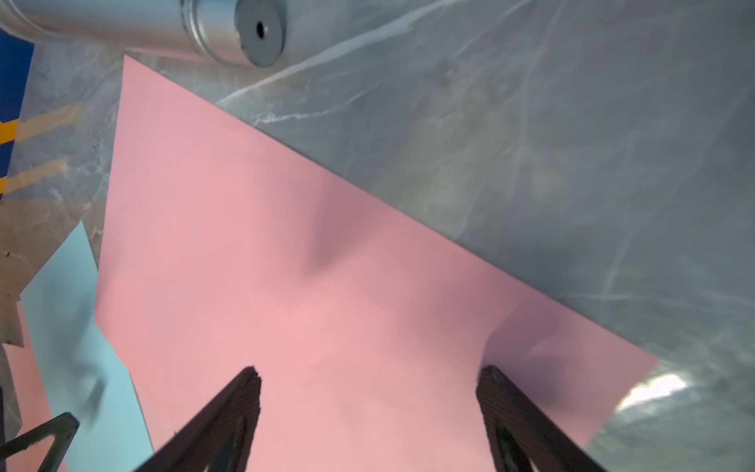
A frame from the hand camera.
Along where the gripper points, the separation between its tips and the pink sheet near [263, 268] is 0.06 m.
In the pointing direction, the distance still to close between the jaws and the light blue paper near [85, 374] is 0.11 m.
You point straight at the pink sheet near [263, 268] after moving 0.06 m to the left and 0.01 m up.
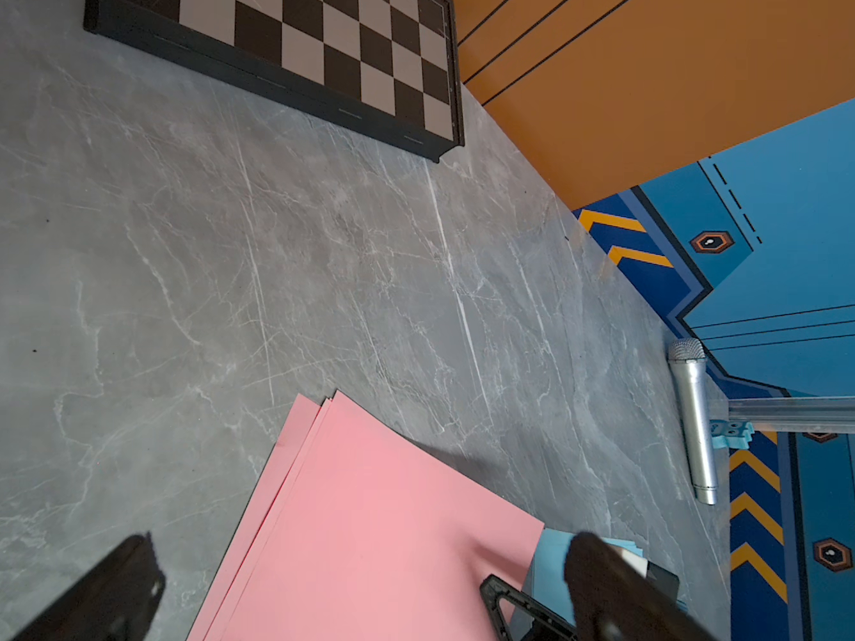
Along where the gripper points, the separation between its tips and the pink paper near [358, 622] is 0.12 m.
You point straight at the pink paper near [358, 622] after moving 0.00 m to the left and 0.25 m down.
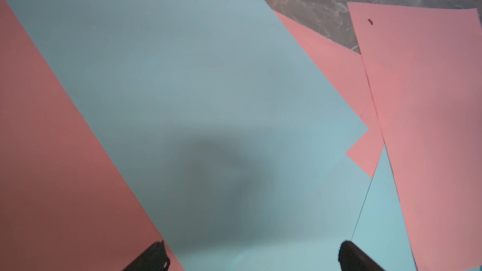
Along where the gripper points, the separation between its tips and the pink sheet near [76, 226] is 0.03 m.
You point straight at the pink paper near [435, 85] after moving 0.23 m to the right and 0.05 m up.
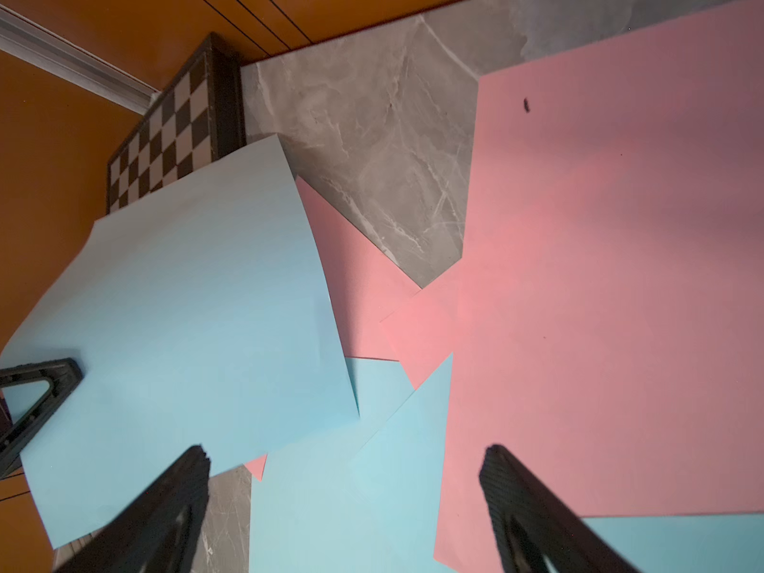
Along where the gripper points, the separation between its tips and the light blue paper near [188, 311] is 0.14 m.
